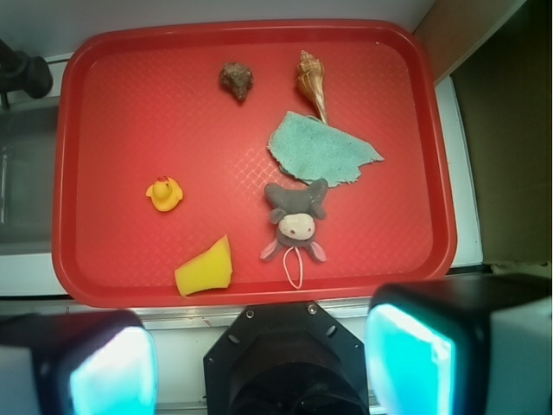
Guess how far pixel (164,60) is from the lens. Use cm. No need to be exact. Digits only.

30

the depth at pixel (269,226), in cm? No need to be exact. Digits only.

29

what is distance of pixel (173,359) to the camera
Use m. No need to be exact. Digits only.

0.27

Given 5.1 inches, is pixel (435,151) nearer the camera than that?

No.

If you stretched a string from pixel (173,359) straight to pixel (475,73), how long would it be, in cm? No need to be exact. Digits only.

43

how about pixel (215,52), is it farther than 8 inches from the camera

Yes.

